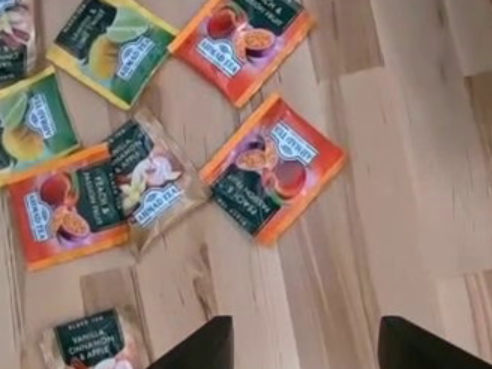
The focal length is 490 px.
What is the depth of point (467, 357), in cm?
8.2
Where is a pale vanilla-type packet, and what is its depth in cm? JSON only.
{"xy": [95, 354], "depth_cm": 31.0}
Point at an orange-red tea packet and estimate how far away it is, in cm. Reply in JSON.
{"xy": [270, 170], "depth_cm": 30.4}
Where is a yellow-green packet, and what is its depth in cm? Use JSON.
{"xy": [111, 47], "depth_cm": 32.6}
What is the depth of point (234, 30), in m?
0.314
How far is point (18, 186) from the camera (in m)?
0.325
